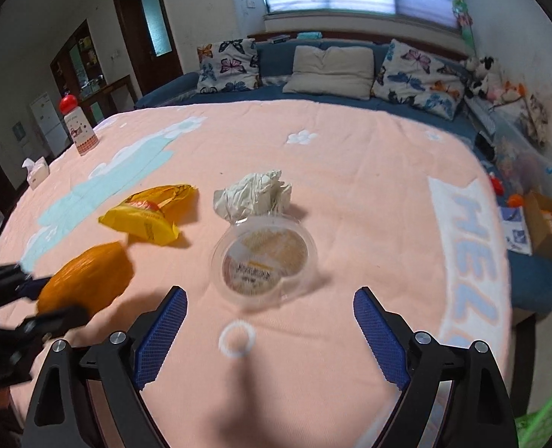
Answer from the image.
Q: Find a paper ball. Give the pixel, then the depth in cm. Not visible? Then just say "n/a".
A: x=255, y=198, 17.6 centimetres
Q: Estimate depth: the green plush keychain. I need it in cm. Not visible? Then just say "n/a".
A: n/a
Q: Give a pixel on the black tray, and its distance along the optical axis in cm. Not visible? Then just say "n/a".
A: n/a
